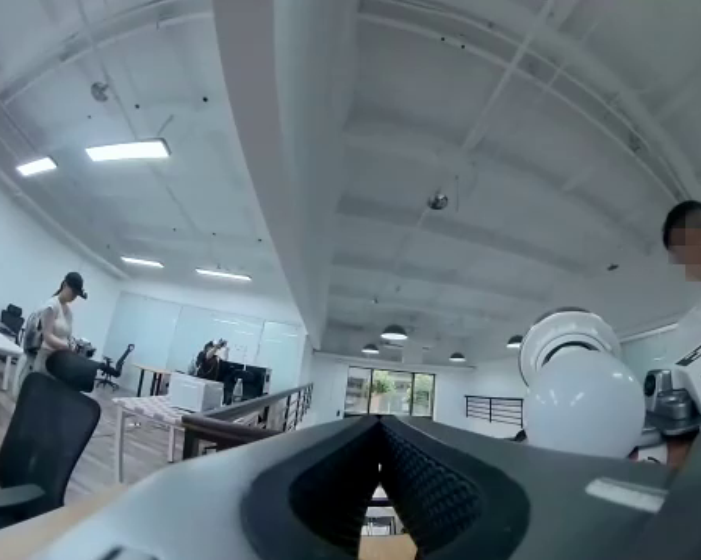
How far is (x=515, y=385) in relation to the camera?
4.676 m

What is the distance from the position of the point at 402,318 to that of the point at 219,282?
468.2 centimetres

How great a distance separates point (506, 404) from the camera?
4.658m

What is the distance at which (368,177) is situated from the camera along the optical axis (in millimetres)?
2976

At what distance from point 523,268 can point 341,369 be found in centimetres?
513.7

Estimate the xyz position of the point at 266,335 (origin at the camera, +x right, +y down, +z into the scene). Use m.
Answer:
(-1.864, 1.201, 5.039)

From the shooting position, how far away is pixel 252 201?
348.9cm

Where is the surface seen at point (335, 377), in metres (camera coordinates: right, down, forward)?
(-0.448, 2.695, 6.199)

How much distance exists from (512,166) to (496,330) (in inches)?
192.39

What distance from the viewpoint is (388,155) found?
8.581ft

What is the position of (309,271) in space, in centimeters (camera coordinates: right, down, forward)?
(-45.5, -9.7, 259.3)

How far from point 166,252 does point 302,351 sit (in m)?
3.997

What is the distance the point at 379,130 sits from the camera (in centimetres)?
232.9

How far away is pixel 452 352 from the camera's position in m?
5.905

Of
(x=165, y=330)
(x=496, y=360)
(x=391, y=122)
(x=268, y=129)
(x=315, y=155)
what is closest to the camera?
(x=268, y=129)

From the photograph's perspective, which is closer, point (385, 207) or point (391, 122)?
point (391, 122)

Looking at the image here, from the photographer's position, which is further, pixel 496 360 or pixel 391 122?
pixel 496 360

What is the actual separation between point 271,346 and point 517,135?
5487mm

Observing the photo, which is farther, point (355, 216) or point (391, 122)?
point (355, 216)

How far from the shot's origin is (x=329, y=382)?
20.155 ft

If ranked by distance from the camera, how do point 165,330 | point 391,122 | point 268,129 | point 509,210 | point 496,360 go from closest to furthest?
1. point 268,129
2. point 391,122
3. point 509,210
4. point 165,330
5. point 496,360

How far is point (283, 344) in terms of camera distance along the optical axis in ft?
16.579

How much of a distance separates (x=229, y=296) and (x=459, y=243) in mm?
4938
